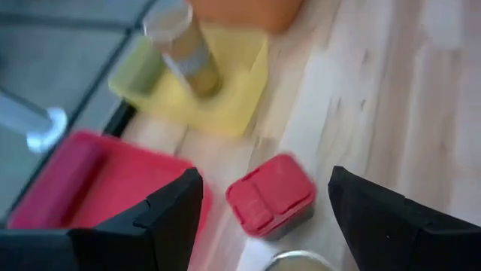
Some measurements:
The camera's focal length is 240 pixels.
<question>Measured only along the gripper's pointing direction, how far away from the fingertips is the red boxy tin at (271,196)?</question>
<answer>approx. 69 millimetres</answer>
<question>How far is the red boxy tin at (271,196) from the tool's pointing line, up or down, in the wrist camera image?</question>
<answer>54 millimetres down</answer>
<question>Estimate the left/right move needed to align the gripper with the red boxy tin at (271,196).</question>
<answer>12 millimetres to the right</answer>
